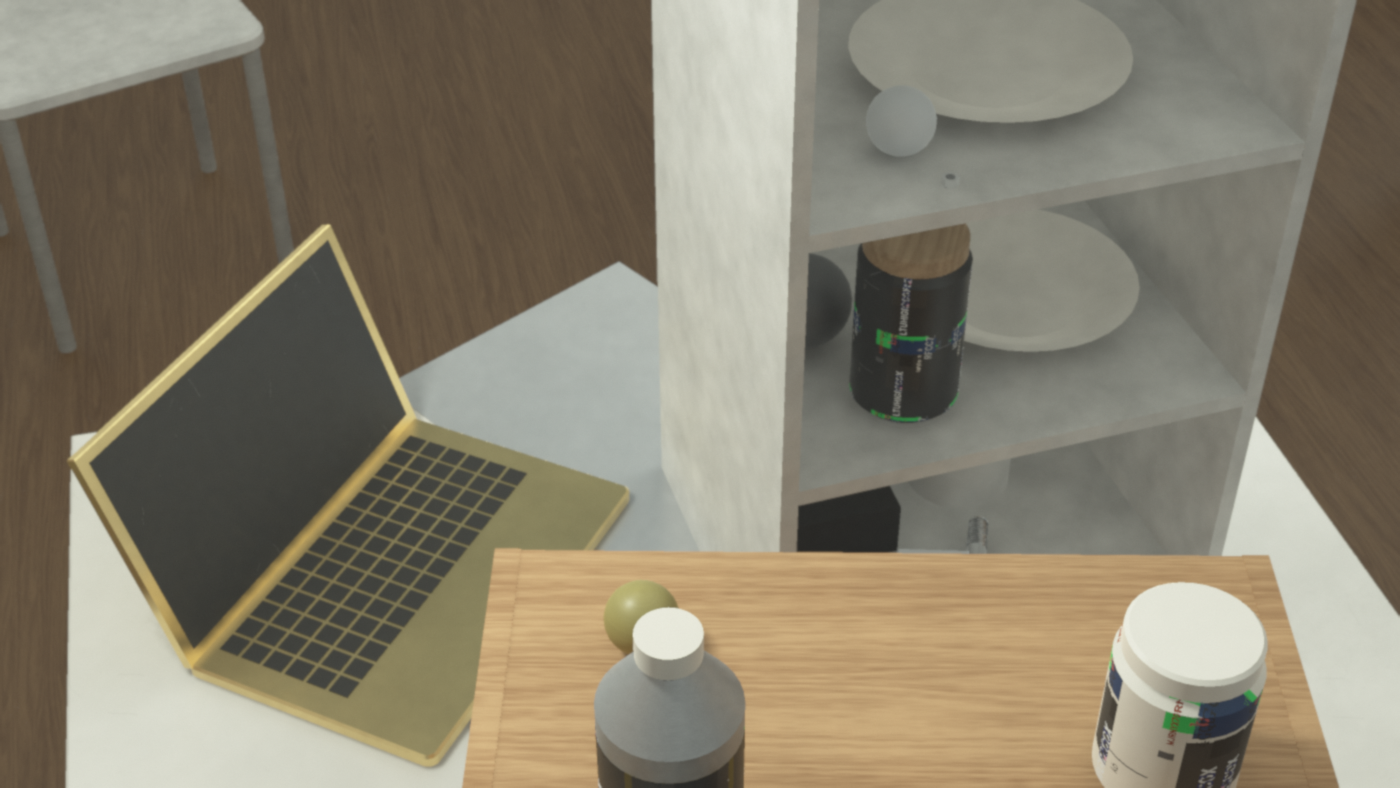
Relative to the bottle at 670,711, the surface at 195,520 is further back by 0.57 meters.
The distance from the plate at 1045,283 to the jar at 910,323 is 0.21 meters.
Looking at the jar at 910,323 and the surface at 300,413, the camera sits closer to the jar at 910,323.
Relative to the camera, the plate at 1045,283 sits at a depth of 1.40 meters.
The surface at 118,530 lies at roughly 1.33 meters from the camera.
Looking through the camera, the surface at 987,339 is about 1.33 meters away.
In the real scene, the surface at 300,413 and the bottle at 670,711 are separated by 0.74 meters, point to point.
